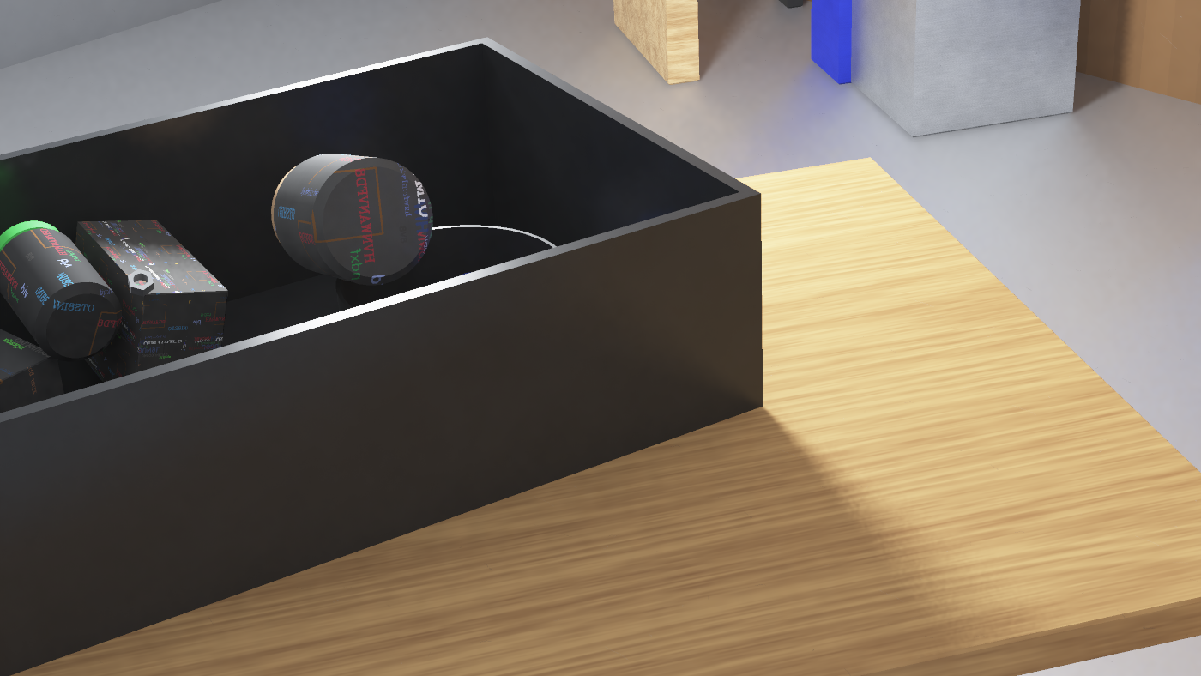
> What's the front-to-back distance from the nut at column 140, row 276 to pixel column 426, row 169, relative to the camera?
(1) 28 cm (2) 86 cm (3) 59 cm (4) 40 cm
(1) 28 cm
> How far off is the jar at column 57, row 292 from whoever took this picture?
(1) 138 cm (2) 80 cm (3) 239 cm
(1) 138 cm
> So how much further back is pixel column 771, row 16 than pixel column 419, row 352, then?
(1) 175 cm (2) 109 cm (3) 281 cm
(3) 281 cm
